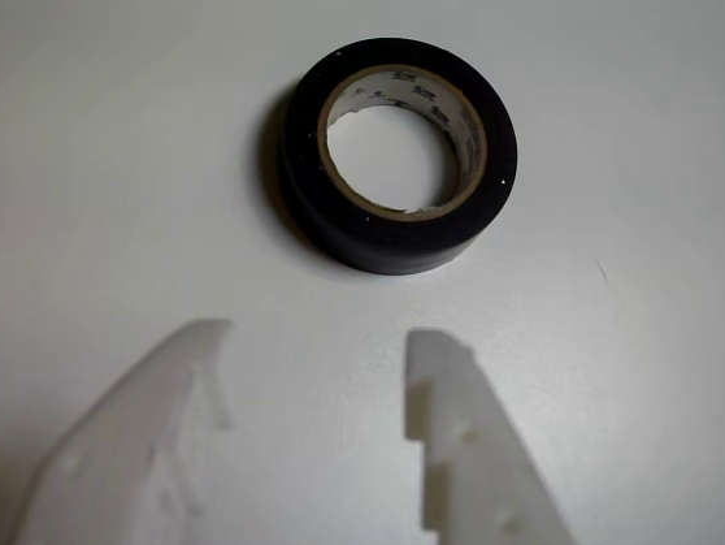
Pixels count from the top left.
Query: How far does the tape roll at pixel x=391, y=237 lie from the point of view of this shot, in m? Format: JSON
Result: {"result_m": 0.119}
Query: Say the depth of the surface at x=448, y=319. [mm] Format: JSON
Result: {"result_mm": 135}
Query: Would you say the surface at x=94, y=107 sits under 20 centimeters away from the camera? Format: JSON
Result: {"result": true}
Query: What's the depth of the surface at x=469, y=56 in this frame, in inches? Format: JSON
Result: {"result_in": 6.2}
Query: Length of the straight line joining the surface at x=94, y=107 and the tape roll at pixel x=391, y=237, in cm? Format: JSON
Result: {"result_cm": 14.1}
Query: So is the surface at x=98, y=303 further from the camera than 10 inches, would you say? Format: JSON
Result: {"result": false}
